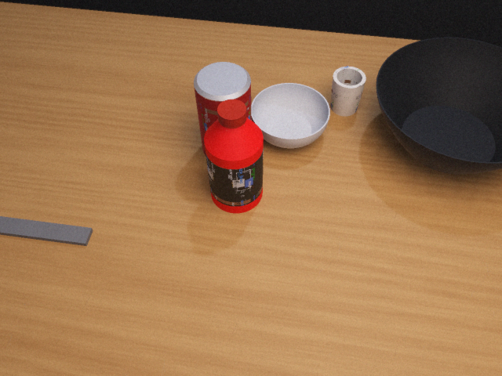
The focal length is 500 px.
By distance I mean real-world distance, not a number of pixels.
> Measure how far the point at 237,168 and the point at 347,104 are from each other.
roughly 226mm
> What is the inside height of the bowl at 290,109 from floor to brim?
roughly 37mm
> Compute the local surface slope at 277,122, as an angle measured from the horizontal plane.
roughly 0°
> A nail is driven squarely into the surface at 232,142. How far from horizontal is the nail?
roughly 34°
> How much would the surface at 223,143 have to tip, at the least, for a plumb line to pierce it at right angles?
roughly 56°
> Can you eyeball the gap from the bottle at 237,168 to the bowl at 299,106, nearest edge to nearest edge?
roughly 42mm
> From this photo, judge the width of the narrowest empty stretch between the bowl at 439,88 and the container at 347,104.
roughly 23mm
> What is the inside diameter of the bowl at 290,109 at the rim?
roughly 101mm
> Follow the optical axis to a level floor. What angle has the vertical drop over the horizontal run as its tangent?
roughly 53°
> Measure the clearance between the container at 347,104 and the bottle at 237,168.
roughly 158mm
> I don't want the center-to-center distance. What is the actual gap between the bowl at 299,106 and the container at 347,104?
roughly 18mm
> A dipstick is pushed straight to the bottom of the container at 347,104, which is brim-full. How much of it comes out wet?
roughly 47mm
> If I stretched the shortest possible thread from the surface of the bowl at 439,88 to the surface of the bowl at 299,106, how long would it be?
roughly 64mm
